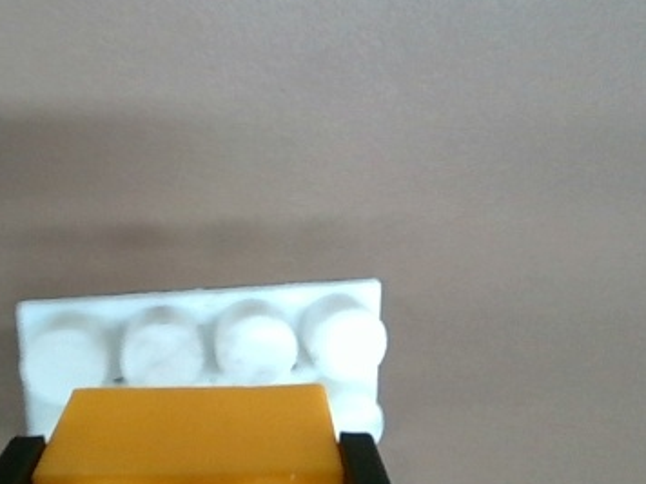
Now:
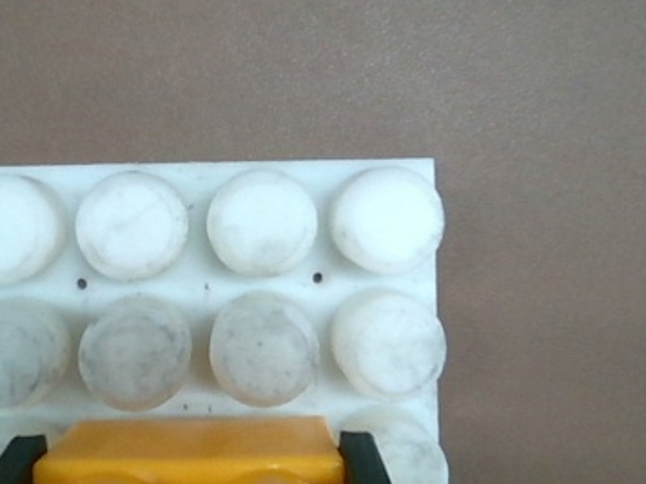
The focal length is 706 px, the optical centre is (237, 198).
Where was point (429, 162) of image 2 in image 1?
[377, 284]
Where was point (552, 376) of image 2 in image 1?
[456, 418]
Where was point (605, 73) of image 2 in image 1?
[510, 209]
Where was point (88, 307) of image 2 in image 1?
hidden
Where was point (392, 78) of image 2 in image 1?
[352, 221]
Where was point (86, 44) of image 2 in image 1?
[114, 205]
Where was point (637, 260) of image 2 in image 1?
[521, 338]
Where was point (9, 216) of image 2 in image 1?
[73, 360]
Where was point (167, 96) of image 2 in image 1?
[180, 242]
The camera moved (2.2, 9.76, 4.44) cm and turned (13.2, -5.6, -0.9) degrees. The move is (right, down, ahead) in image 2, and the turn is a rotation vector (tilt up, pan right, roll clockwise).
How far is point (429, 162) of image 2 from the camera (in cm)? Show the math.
Same point in image 1: (377, 284)
Lens distortion: small
Without the rotation = (377, 284) rotated by (-13.2, 5.6, 0.9) degrees = (458, 465)
Disparity in y = 465 - 162 = 303 px
Pixels from centre = 465 - 198 = 267 px
Depth = (focal length · move down - pixels from centre · move ahead) / disparity = (706 · 9.76 - 267 · 4.44) / 303 = (6890.56 - 1185.48) / 303 = 5705.08 / 303 = 18.8 cm
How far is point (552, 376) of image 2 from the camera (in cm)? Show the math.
Same point in image 1: (456, 418)
Lens distortion: small
Without the rotation = (456, 418) rotated by (-13.2, 5.6, 0.9) degrees = (559, 632)
Disparity in y = 632 - 376 = 256 px
Pixels from centre = 632 - 198 = 434 px
Depth = (focal length · move down - pixels from centre · move ahead) / disparity = (706 · 9.76 - 434 · 4.44) / 256 = (6890.56 - 1926.96) / 256 = 4963.6 / 256 = 19.4 cm
